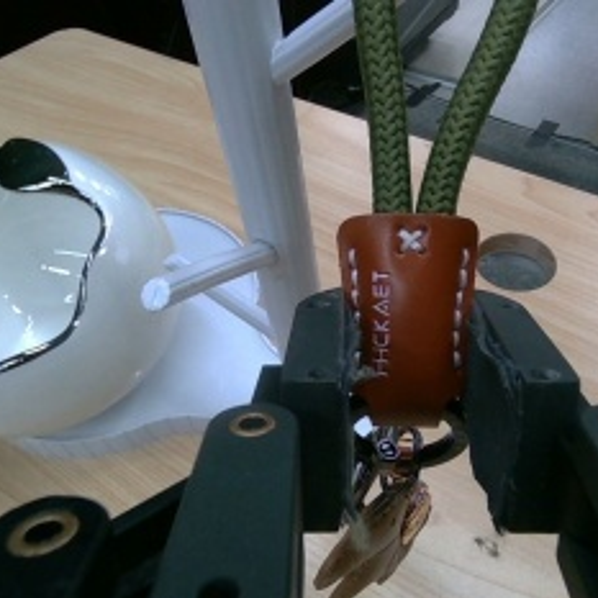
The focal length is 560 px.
> Before the grasp: does the brown leather tag fit within a 4 centimetres grip aperture?
Yes
> Estimate the actual length of the brown leather tag. Measure in cm.
About 3.4 centimetres
> How far from the camera would you say the brown leather tag is? Measure in cm.
About 8.7 centimetres
